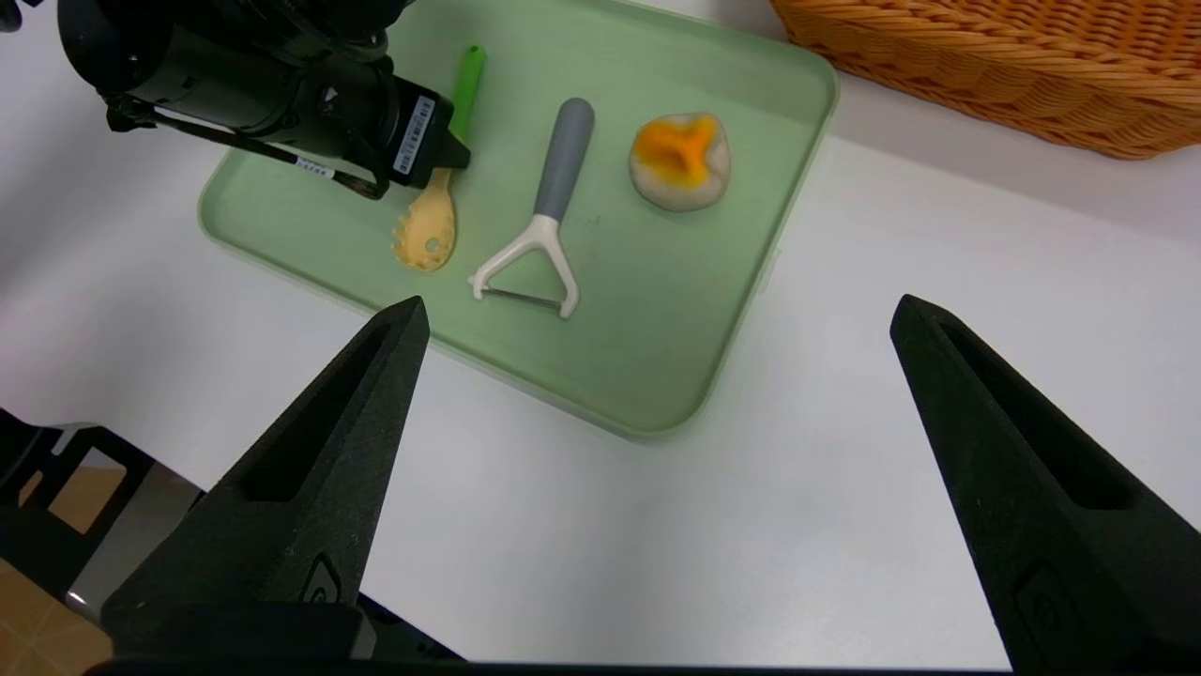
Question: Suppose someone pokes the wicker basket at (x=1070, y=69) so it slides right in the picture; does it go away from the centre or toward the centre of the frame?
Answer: away from the centre

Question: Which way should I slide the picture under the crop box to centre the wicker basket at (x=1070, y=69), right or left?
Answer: left

